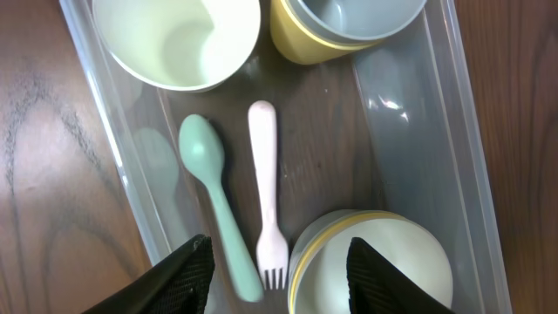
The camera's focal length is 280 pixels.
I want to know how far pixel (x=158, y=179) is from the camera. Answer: about 22.4 cm
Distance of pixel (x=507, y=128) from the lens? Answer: about 28.3 cm
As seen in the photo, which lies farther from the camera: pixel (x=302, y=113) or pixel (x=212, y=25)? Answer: pixel (x=302, y=113)
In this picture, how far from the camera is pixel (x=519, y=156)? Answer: about 28.8 cm
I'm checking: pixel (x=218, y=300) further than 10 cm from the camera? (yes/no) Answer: yes
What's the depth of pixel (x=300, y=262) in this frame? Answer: about 18.6 cm
